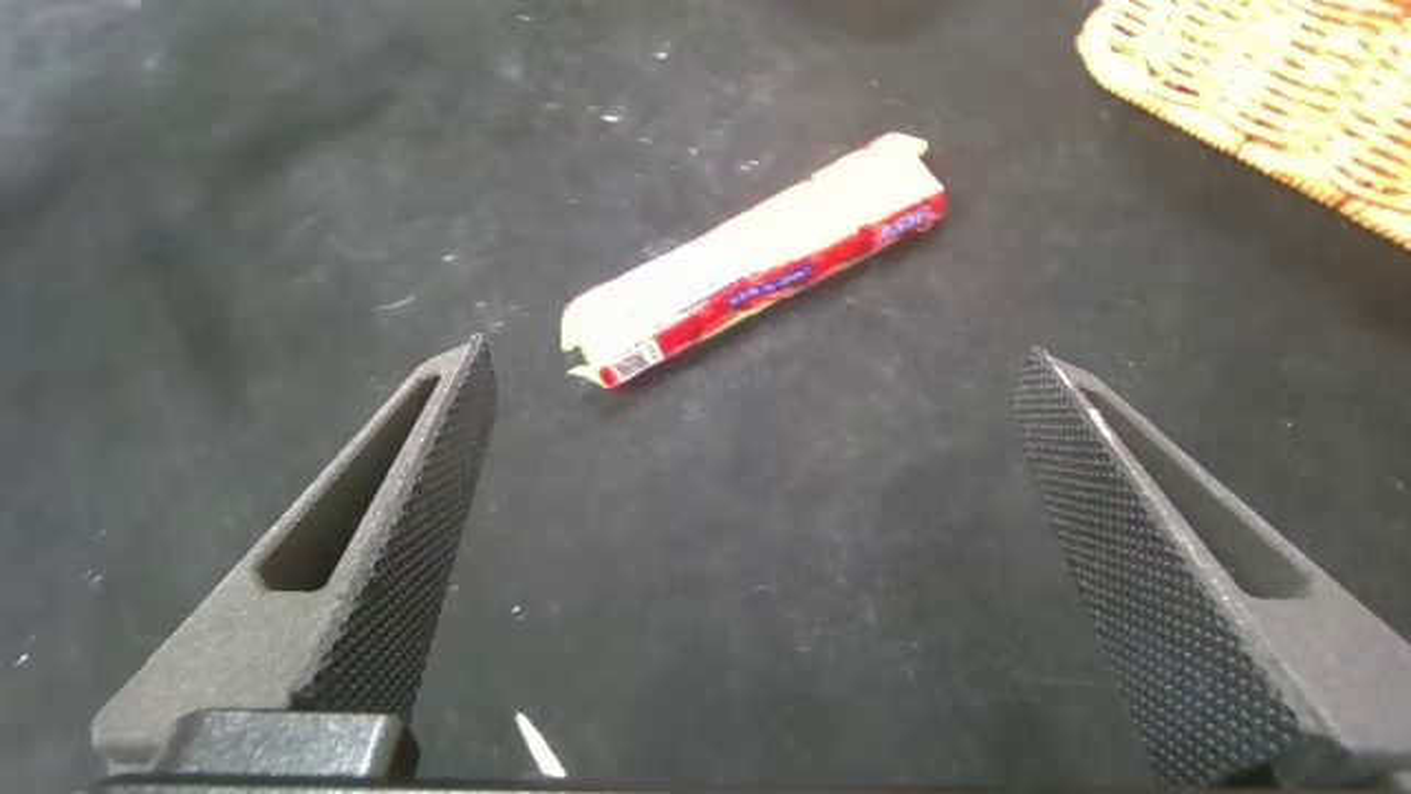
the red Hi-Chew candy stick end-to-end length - 128mm
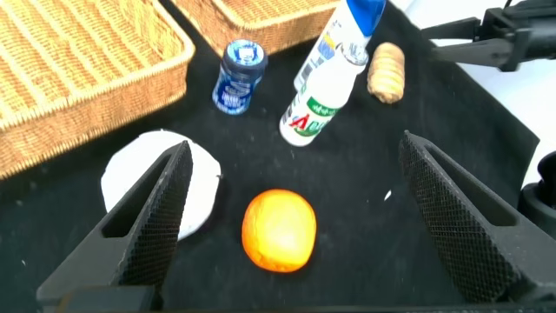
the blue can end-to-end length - 91mm
